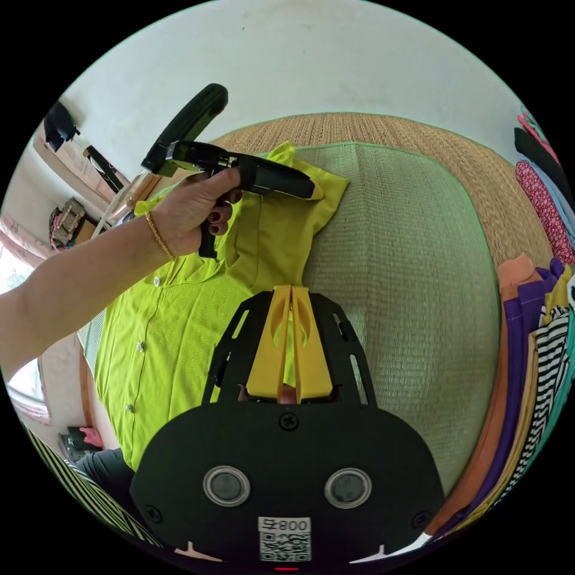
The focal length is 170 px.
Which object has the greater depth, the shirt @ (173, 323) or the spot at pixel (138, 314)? the spot at pixel (138, 314)
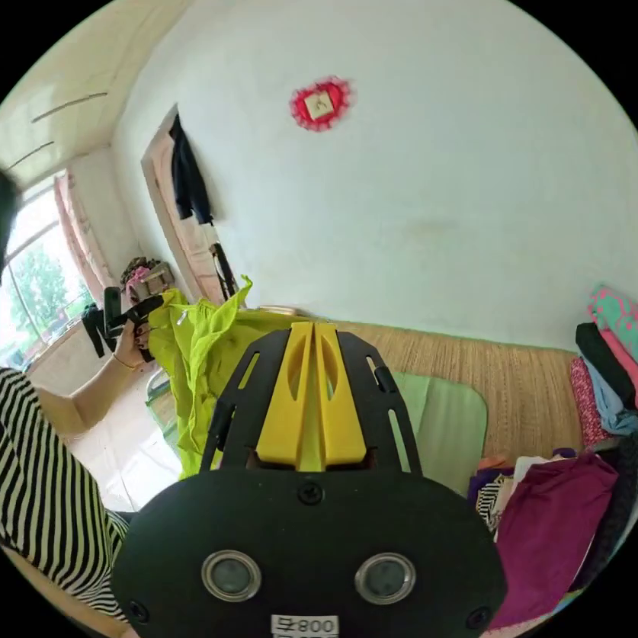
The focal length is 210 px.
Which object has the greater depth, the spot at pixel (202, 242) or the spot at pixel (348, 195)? the spot at pixel (202, 242)
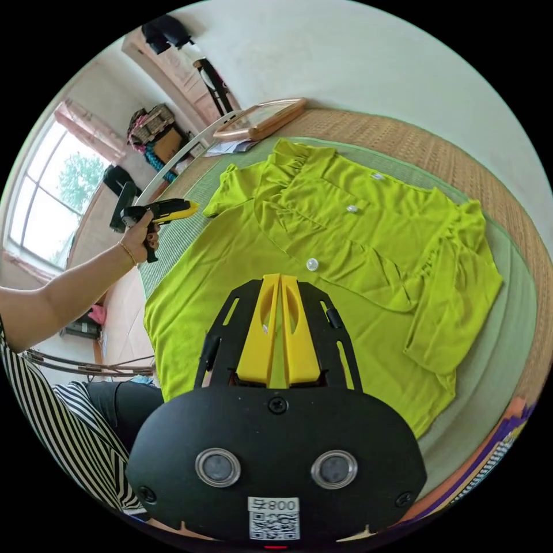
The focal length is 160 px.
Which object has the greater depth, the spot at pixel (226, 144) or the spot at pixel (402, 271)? the spot at pixel (226, 144)
